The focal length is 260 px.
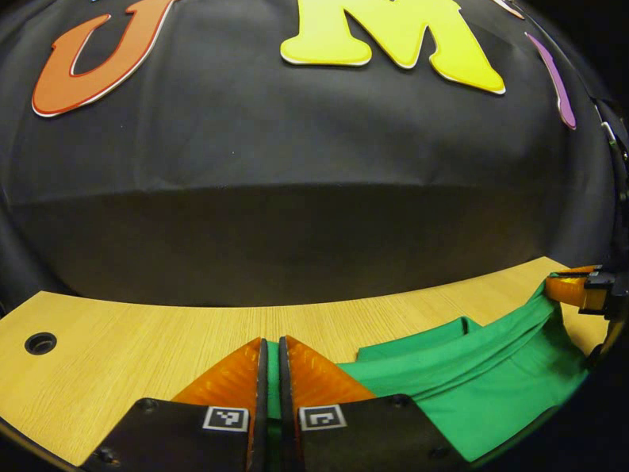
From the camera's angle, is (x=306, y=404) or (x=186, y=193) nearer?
(x=306, y=404)

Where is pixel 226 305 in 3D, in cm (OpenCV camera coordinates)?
(-11.0, 10.2, 29.8)

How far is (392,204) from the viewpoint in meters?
0.276

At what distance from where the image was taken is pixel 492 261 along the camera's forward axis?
358mm

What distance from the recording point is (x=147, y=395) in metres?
0.137

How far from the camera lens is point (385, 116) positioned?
24.6 centimetres

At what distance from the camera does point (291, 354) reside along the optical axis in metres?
0.121

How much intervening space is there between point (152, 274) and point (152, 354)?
0.387 feet

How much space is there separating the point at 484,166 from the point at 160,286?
0.464m

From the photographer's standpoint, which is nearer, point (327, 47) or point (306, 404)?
point (306, 404)

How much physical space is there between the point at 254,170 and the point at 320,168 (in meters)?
0.068

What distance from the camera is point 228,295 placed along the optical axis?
292mm

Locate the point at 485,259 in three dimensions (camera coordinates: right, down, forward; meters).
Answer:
(0.288, 0.044, 0.352)

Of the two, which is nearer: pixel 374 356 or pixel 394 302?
pixel 374 356

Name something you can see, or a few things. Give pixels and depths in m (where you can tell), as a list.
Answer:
- green shirt [485,386]
- light wooden table [128,339]: 0.201 m

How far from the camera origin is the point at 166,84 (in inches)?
7.88

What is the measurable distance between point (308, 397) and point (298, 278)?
0.219m

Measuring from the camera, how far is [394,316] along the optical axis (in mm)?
289
